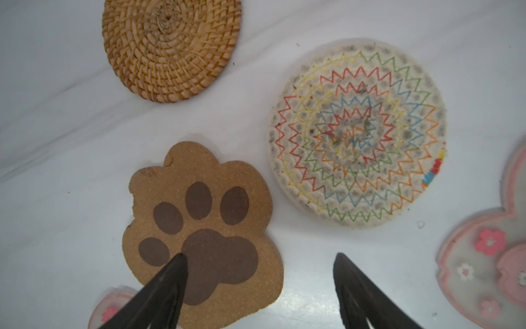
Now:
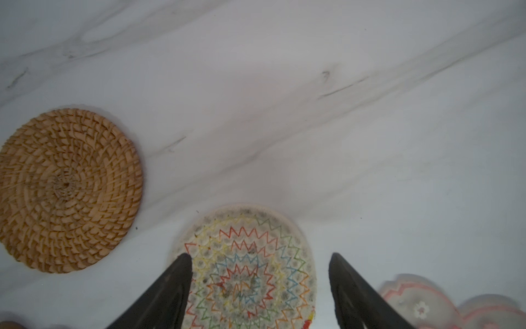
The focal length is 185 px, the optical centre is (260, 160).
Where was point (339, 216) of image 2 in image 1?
[479, 43]
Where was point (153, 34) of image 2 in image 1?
out of view
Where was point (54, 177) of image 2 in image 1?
[157, 9]
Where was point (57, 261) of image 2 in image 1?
[164, 90]
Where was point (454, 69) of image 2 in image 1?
out of view
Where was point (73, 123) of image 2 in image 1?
out of view
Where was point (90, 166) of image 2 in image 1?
out of view
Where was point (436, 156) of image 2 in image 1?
out of view
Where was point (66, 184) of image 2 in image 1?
[168, 17]
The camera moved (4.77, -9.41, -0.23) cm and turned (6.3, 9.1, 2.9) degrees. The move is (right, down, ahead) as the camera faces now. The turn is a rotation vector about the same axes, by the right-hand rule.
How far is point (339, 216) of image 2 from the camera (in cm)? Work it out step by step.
In image 1: (479, 43)
Lens distortion: small, but non-square pixels can throw off triangulation
Depth by eye ≈ 13.4 cm
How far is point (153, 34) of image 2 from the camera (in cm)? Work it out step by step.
In image 1: out of view, so can't triangulate
Depth by eye ≈ 14.5 cm
